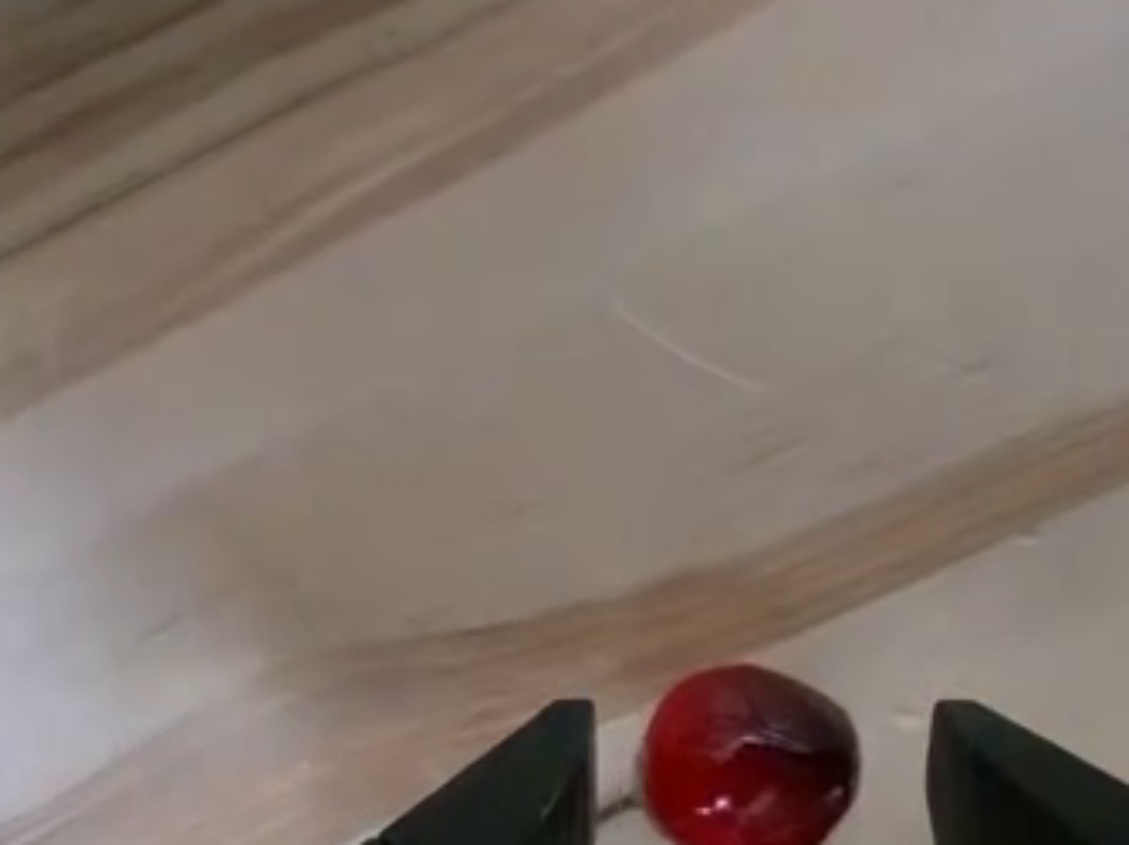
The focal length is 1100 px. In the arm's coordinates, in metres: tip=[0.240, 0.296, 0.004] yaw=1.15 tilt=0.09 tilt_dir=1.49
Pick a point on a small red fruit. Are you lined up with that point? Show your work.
Small red fruit: pixel (748, 762)
Where the gripper would land: (783, 753)
Error right in the image ≈ -0.003 m
Error up in the image ≈ -0.001 m
Image right, in the arm's axes = (cos(yaw), sin(yaw)) = (cos(1.15), sin(1.15)) = (0.408, 0.913)
Image up, in the arm's axes = (-sin(yaw), cos(yaw)) = (-0.913, 0.408)
Move = error right × image right + error up × image up = -0.003 × (0.408, 0.913) + (-0.001) × (-0.913, 0.408) = (0.000, -0.003) m
Target = tip + move = (0.240, 0.296) + (0.000, -0.003) = (0.240, 0.293) m
Distance to move = √(0.000² + (-0.003)²) = 0.003 m
Lined up (within 0.02 m)? 0.003 < 0.02, so yes
